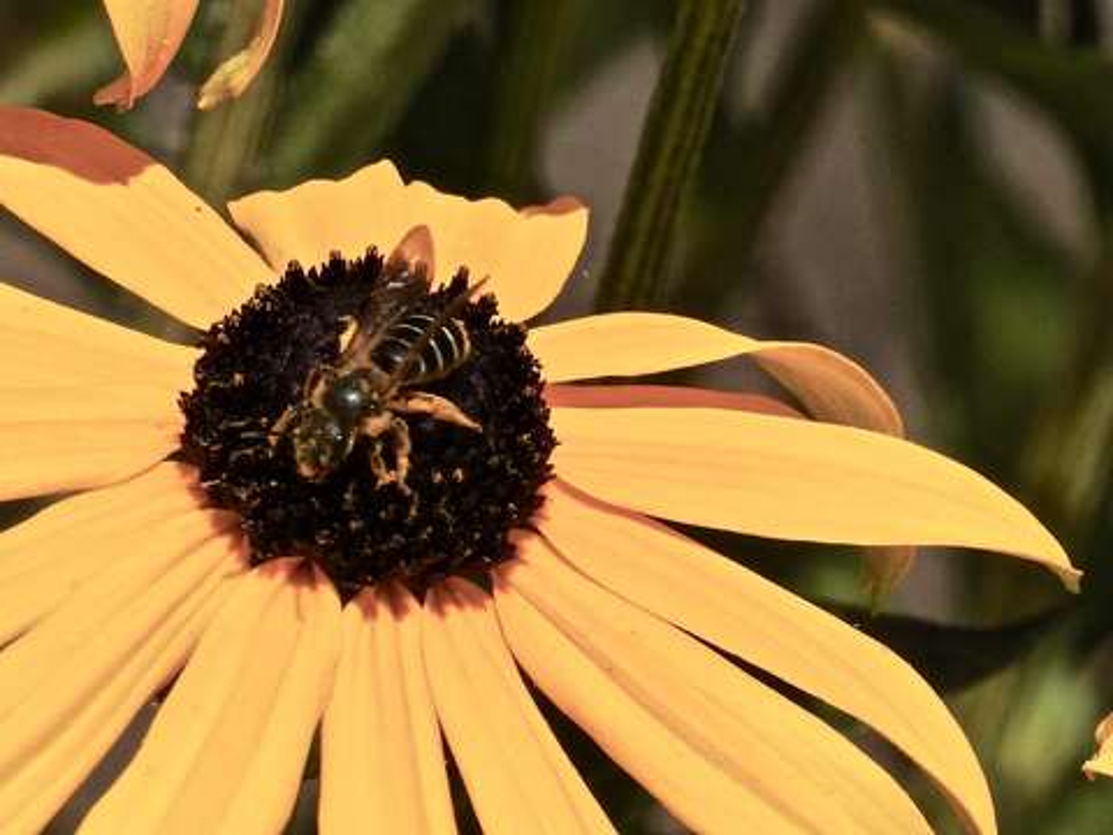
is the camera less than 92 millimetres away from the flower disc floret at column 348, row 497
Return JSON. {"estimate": false}
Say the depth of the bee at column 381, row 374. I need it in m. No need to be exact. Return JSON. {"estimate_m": 0.13}
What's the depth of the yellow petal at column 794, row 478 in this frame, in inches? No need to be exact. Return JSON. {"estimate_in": 5}
